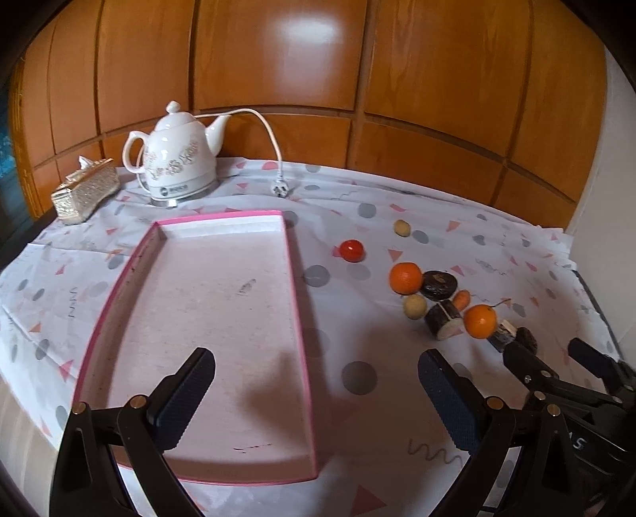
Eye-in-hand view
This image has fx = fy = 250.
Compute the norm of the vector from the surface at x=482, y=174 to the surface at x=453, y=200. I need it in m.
0.113
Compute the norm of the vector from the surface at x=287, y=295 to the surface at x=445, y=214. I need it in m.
0.384
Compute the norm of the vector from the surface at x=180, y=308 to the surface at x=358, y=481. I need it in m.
0.215
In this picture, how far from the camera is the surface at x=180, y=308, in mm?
213
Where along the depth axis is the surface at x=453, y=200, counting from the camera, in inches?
18.6
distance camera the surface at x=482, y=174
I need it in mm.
443
